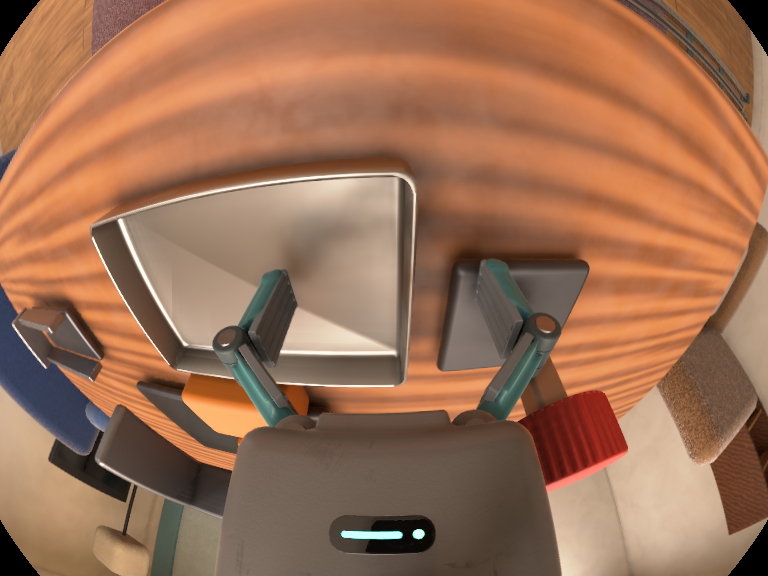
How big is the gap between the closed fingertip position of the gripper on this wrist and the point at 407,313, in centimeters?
1.9

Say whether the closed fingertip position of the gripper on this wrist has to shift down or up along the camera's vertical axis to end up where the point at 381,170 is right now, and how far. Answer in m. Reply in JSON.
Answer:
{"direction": "up", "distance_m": 0.040}

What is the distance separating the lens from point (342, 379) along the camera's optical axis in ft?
0.587

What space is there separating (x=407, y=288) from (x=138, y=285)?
0.195 meters

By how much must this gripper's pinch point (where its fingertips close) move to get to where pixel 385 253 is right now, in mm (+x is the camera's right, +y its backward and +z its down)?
(1, -7, -16)

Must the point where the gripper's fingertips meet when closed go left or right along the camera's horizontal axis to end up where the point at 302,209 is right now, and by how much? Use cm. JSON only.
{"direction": "left", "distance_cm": 4.1}

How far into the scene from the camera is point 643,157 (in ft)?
0.325

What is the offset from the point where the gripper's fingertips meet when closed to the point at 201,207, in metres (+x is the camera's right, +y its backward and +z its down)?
(-0.101, 0.015, -0.042)

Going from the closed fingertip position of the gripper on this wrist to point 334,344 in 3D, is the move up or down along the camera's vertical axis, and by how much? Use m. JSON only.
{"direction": "down", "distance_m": 0.043}

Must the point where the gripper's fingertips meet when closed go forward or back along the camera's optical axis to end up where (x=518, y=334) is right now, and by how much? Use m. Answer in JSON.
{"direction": "back", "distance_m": 0.033}

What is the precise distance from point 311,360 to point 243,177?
0.137m

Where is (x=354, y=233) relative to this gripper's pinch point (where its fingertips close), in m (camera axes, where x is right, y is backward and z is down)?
(-0.015, 0.001, -0.025)

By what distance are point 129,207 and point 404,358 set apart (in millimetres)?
186

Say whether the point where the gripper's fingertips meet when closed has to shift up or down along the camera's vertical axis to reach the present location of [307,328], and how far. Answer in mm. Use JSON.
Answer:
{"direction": "down", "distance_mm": 30}

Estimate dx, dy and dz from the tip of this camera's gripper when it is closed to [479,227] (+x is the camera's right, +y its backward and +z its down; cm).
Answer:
(5.1, 0.0, -3.0)

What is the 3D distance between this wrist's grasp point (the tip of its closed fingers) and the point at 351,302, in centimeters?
3.6

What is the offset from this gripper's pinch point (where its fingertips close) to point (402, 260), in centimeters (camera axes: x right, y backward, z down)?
(1.0, -0.7, -1.2)

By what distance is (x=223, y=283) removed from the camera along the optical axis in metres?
0.154

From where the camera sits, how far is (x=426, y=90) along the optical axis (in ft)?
0.311

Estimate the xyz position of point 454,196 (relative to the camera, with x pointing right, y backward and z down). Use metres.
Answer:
(0.035, -0.126, -0.046)
